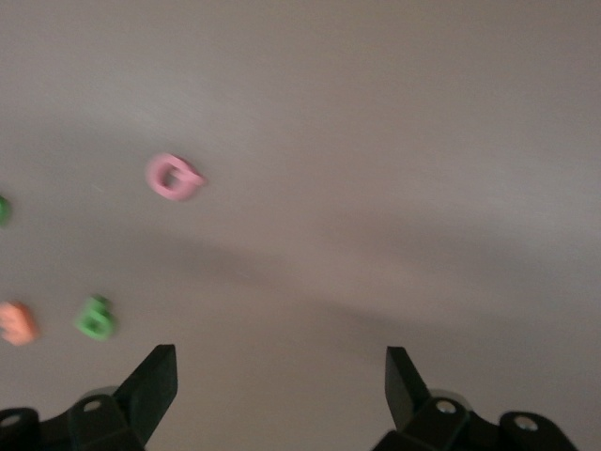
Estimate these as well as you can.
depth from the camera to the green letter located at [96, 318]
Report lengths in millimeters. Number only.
301

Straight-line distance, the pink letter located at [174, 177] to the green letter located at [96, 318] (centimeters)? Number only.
13.7

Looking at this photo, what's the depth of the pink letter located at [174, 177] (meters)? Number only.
0.285

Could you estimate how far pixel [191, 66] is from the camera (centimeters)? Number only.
27.2

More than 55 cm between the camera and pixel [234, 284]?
No

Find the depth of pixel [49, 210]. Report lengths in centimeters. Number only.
29.7

